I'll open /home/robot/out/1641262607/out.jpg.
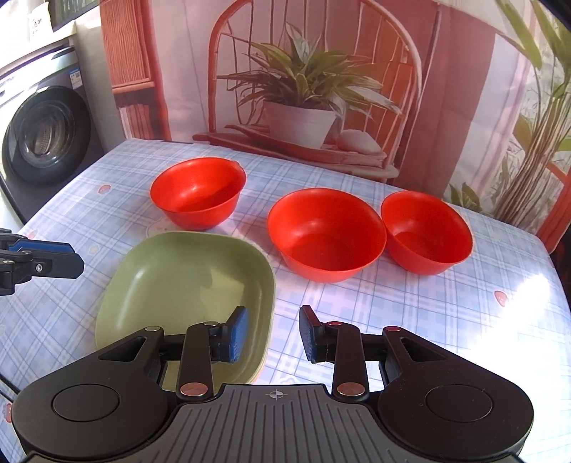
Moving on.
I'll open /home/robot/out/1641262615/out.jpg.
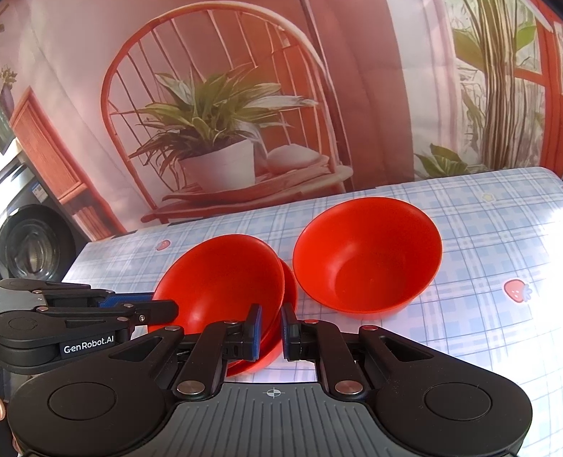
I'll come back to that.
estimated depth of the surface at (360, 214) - 10in
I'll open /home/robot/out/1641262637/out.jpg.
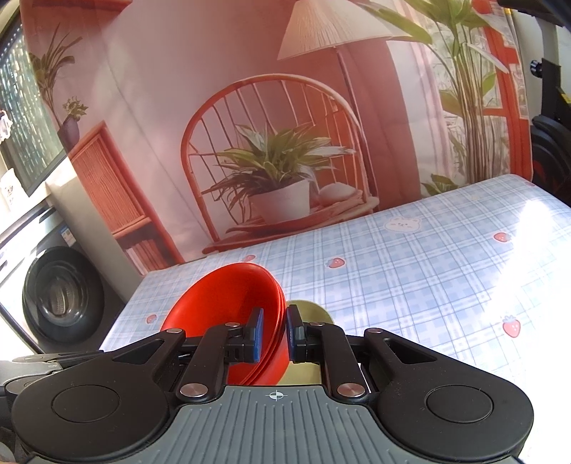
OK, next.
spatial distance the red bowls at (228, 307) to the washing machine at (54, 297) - 58in
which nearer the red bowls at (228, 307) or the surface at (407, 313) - The red bowls at (228, 307)
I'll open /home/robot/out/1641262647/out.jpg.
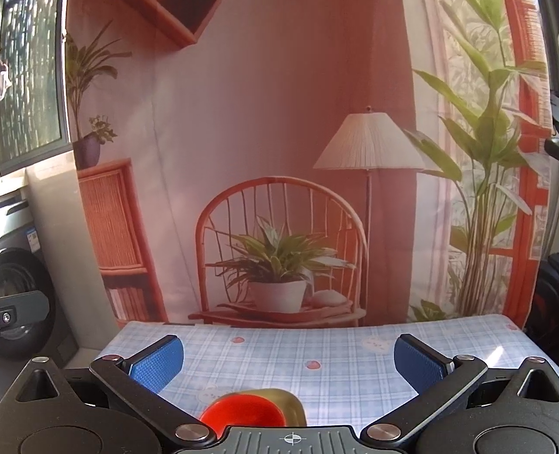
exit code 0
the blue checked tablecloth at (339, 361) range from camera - 23in
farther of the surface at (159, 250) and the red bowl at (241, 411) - The surface at (159, 250)
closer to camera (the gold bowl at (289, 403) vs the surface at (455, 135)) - The gold bowl at (289, 403)
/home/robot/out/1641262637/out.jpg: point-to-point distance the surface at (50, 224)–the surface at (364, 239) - 58in
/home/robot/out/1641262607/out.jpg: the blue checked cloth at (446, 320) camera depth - 9in
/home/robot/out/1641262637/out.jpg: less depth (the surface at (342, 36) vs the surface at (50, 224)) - The surface at (342, 36)
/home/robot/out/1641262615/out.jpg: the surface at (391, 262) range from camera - 9in
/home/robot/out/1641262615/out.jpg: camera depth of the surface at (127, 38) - 12in
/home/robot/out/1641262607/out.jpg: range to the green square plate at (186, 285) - 10in
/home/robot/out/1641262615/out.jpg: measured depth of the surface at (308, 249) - 9in
